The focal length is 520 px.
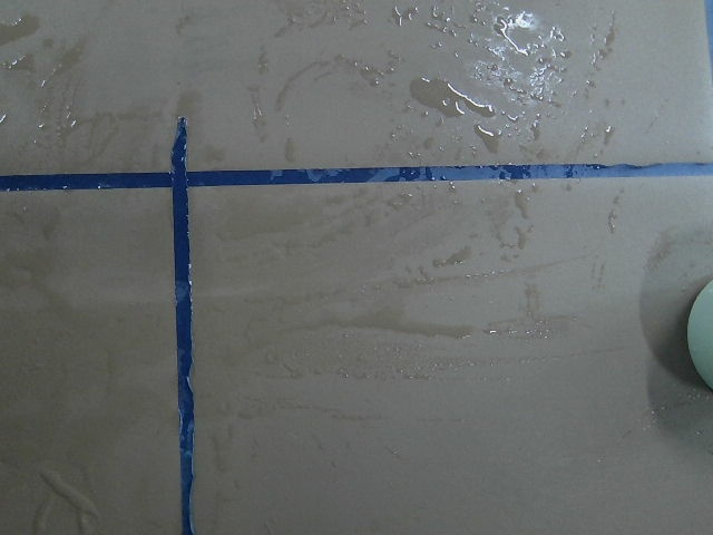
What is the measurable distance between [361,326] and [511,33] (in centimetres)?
23.6

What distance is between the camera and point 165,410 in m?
0.339

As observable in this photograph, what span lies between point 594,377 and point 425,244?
0.508ft

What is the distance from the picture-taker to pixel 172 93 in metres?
0.347

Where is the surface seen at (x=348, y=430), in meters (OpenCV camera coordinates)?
(-0.006, 0.108, 0.351)

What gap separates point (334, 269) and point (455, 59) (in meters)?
0.172

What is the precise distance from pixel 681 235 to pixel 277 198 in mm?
296

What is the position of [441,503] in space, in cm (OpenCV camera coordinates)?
(5.8, 16.0, 35.5)

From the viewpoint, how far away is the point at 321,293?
35.2 cm

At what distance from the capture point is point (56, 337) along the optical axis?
333 mm

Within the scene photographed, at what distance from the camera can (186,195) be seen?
0.345 meters

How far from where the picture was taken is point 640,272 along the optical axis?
0.377m

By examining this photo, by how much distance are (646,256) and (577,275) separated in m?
0.055

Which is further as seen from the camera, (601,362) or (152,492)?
(601,362)

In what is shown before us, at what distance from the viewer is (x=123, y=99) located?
1.127ft

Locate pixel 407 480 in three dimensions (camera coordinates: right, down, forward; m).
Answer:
(0.034, 0.143, 0.353)

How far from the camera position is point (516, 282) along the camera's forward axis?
367 millimetres

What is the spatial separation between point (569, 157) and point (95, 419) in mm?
371

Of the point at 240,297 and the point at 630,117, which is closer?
the point at 240,297

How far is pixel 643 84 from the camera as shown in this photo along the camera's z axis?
38.3 cm

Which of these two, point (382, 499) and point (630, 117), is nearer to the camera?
point (382, 499)
